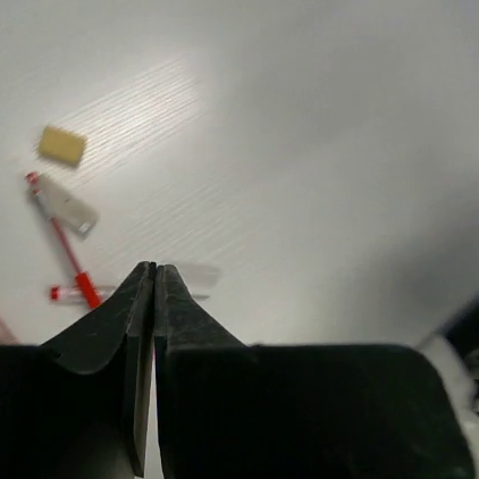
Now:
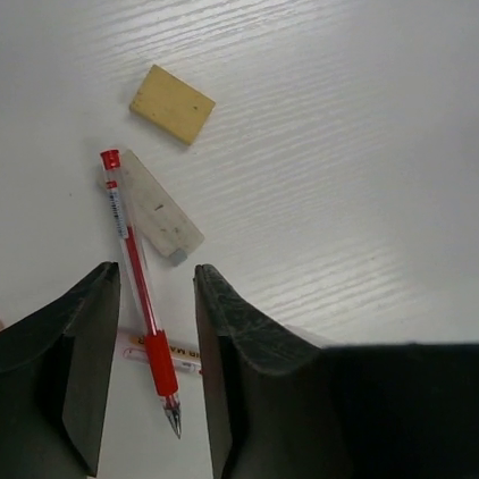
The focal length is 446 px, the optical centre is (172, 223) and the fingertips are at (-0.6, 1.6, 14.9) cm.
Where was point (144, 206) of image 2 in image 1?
[58, 201]
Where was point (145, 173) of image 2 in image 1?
[54, 184]
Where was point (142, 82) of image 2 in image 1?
[42, 135]
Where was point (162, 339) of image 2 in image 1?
[86, 277]
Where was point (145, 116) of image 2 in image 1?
[48, 153]
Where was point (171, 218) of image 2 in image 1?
[76, 206]
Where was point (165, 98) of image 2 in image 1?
[57, 140]
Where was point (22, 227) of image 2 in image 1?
out of view
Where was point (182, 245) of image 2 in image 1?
[86, 220]
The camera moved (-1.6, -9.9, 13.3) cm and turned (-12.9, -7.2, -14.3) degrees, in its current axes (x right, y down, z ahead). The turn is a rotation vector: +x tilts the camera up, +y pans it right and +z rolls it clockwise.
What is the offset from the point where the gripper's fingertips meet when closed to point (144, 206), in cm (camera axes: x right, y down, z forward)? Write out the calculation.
Same point in image 1: (58, 201)
Lens distortion: small
Without the rotation = (58, 201) rotated by (12.9, 7.2, 14.3) degrees = (134, 79)
Disparity in y = 79 - 206 = -127 px
Pixels from centre = 79 - 223 = -144 px
Depth = (focal length * move down - pixels from centre * move ahead) / disparity = (446 * (-9.9) - (-144) * 13.3) / (-127) = (-4415.4 - (-1915.2)) / (-127) = -2500.2 / (-127) = 19.7 cm
Right of the camera = (x - centre x) * depth / focal length = (144 - 172) * 19.7 / 446 = -1.2 cm
Down from the camera = (y - centre y) * depth / focal length = (206 - 223) * 19.7 / 446 = -0.8 cm
From the fingertips = (right, down, depth) - fingertips = (-1.2, -0.8, 19.7) - (-0.6, 1.6, 14.9) = (-0.6, -2.4, 4.8) cm
Between the fingers? no
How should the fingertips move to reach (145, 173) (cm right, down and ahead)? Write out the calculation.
Same point in image 1: (54, 184)
Lens distortion: small
Without the rotation = (54, 184) rotated by (12.9, 7.2, 14.3) degrees = (134, 60)
Disparity in y = 60 - 173 = -113 px
Pixels from centre = 60 - 223 = -163 px
Depth = (focal length * move down - pixels from centre * move ahead) / disparity = (446 * (-9.9) - (-163) * 13.3) / (-113) = (-4415.4 - (-2167.9)) / (-113) = -2247.5 / (-113) = 19.9 cm
Right of the camera = (x - centre x) * depth / focal length = (145 - 172) * 19.9 / 446 = -1.2 cm
Down from the camera = (y - centre y) * depth / focal length = (173 - 223) * 19.9 / 446 = -2.2 cm
From the fingertips = (right, down, depth) - fingertips = (-1.2, -2.2, 19.9) - (-0.6, 1.6, 14.9) = (-0.6, -3.8, 5.0) cm
Between the fingers? no
